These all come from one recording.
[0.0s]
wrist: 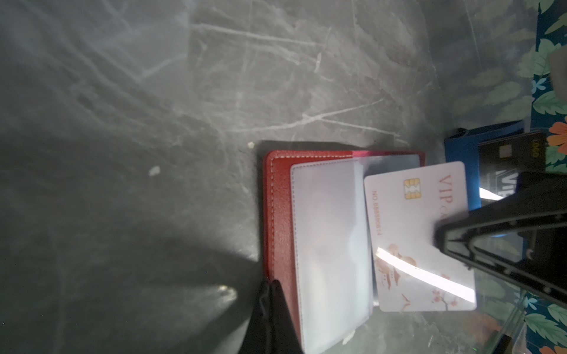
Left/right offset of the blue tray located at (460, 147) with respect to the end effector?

right: 180 mm

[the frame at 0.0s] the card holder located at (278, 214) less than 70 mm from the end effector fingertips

yes

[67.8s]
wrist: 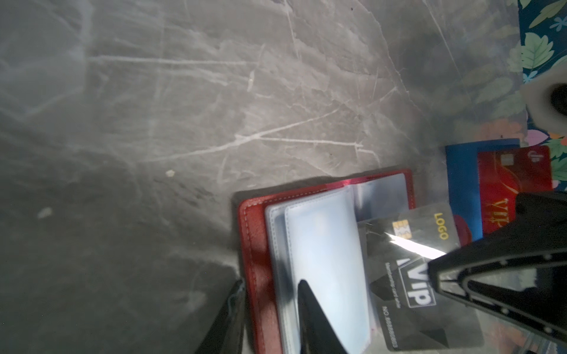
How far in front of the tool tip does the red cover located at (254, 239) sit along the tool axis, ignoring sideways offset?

12 mm

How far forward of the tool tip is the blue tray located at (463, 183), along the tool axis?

122 mm

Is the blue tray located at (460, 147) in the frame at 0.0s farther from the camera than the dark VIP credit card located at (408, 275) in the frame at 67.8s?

yes

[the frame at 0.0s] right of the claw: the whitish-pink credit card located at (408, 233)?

yes

